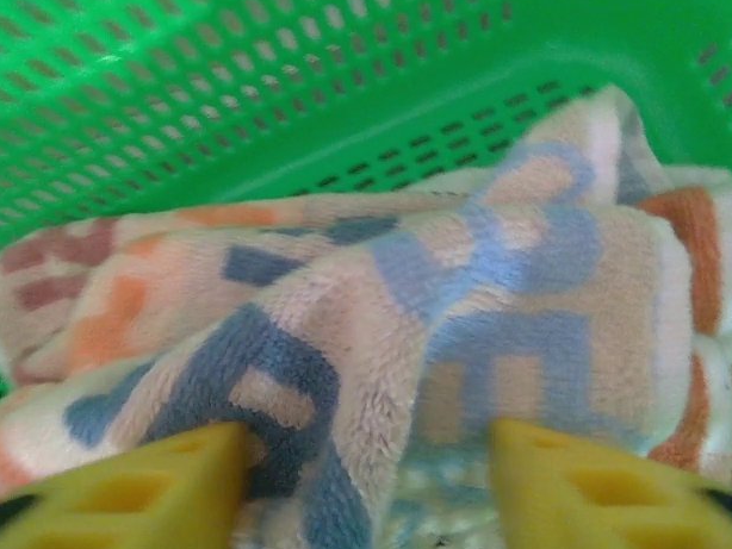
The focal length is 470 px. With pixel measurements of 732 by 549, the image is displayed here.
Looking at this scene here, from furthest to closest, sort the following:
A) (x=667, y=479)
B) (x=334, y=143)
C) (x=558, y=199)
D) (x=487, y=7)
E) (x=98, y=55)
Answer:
(x=334, y=143), (x=487, y=7), (x=98, y=55), (x=558, y=199), (x=667, y=479)

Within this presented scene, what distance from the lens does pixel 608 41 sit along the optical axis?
14.1 cm

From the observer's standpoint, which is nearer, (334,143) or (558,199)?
(558,199)

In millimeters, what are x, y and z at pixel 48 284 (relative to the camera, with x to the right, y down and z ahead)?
(-110, 3, 159)

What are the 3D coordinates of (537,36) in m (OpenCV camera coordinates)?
(0.055, -0.077, 0.147)

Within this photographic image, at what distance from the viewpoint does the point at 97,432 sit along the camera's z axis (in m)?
0.09

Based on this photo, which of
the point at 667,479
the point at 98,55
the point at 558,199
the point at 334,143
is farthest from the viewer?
the point at 334,143

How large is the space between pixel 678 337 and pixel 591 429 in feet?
0.08

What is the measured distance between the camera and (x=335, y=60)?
0.463 ft

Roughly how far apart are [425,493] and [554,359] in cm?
4.0

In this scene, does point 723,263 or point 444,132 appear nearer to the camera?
point 723,263

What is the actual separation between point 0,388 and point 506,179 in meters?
0.20

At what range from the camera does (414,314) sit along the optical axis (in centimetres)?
7.8

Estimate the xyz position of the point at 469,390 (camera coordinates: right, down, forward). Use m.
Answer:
(0.019, 0.022, 0.088)

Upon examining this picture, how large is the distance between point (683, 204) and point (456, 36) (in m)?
0.08

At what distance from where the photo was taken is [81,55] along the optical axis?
11.7 centimetres

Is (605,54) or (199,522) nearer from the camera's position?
(199,522)

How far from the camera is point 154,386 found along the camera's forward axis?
0.277ft

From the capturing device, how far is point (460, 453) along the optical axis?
0.09 m

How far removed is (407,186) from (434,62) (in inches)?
1.63

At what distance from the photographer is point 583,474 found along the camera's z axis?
7.1cm

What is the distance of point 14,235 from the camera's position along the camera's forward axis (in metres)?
0.17

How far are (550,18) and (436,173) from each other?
0.191 feet
